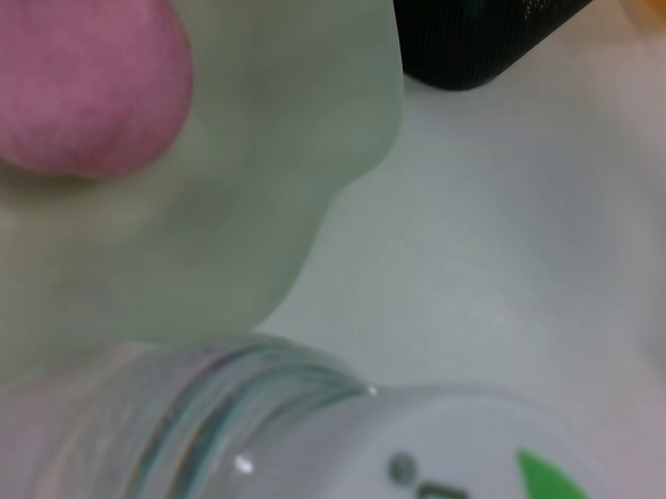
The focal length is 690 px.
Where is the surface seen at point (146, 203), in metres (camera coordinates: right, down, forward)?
(-0.061, -0.015, 0.228)

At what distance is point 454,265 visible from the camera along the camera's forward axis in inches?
10.65

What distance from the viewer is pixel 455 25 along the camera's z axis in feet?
0.83

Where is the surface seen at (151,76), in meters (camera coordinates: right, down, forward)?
(-0.050, -0.047, 0.190)

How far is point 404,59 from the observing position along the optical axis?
0.910 ft

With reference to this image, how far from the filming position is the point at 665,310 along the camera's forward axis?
30.9 centimetres

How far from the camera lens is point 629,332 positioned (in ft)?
0.97

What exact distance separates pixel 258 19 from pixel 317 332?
0.12 m

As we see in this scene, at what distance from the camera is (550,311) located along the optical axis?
0.28 metres

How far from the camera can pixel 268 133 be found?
248 mm

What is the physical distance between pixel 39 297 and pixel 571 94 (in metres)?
0.24

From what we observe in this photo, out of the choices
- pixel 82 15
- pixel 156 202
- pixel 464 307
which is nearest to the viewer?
pixel 82 15

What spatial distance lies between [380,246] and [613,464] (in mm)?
128

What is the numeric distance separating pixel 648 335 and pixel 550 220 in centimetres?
6.6

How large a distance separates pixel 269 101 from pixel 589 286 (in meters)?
0.15

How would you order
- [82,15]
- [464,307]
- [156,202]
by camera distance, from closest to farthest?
[82,15]
[156,202]
[464,307]

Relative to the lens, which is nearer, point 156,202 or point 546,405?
point 156,202

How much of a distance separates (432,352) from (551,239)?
0.08 m

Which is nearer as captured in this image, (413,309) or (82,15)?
(82,15)

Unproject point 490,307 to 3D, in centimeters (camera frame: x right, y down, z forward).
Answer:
(6.2, 2.3, 27.2)

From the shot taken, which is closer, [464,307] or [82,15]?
[82,15]

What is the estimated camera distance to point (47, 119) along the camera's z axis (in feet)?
0.59

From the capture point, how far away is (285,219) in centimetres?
24.6
